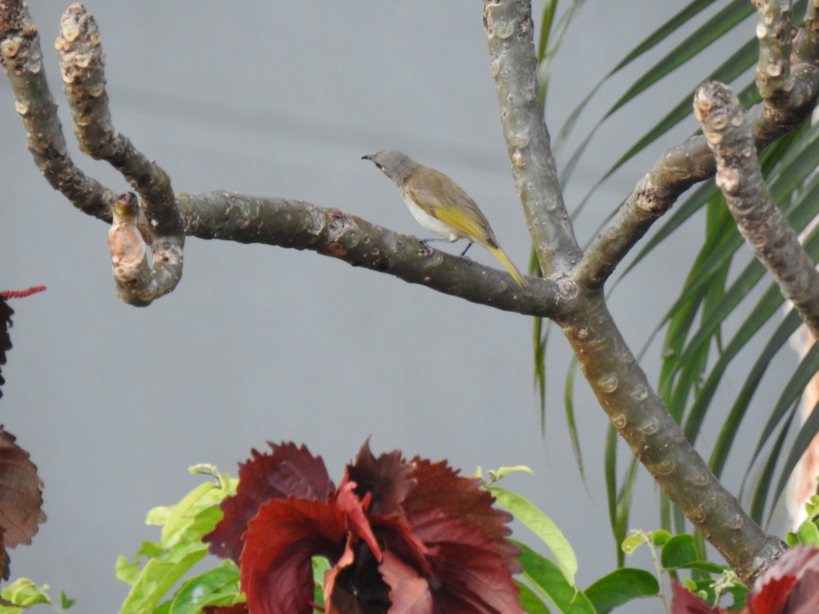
[INFO] the tree branch seen at <363, 247> camera range: 882 millimetres
[INFO] object width the tree branch seen at <363, 247>: 30 millimetres
[INFO] the green leaf seen at <540, 529> z distance from camera: 846 millimetres
